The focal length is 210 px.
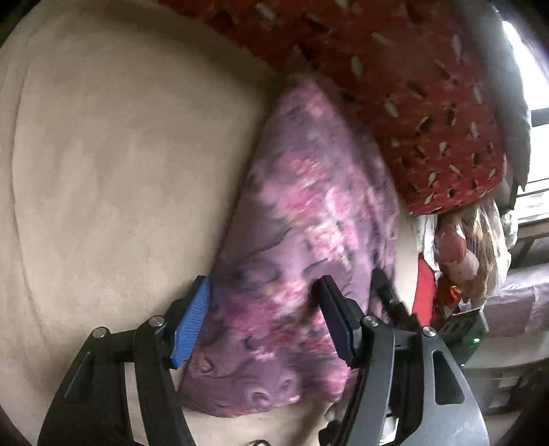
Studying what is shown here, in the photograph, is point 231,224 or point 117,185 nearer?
point 117,185

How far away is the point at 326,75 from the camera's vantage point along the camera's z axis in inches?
10.62

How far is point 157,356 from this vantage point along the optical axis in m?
0.056

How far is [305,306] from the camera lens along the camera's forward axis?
4.52 inches

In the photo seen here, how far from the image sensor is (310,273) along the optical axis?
0.394 ft

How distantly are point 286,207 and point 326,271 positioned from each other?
1.91 inches

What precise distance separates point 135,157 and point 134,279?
73 millimetres

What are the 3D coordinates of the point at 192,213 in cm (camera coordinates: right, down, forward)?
(-4.6, -0.8, 12.8)

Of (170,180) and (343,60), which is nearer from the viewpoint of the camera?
(170,180)

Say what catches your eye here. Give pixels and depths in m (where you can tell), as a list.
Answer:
- purple floral cloth (308, 240): 0.124 m
- blown-out window (535, 113)

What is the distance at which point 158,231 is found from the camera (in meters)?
0.114

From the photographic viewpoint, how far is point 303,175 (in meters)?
0.134

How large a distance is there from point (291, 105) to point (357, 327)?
16.4 cm

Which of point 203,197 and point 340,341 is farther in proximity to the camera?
point 203,197

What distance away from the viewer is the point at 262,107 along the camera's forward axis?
17.5 centimetres

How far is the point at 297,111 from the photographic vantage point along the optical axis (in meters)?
0.153

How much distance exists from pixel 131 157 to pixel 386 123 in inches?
15.47

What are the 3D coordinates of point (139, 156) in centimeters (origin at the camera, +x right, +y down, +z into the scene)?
(-7.9, -4.3, 11.0)
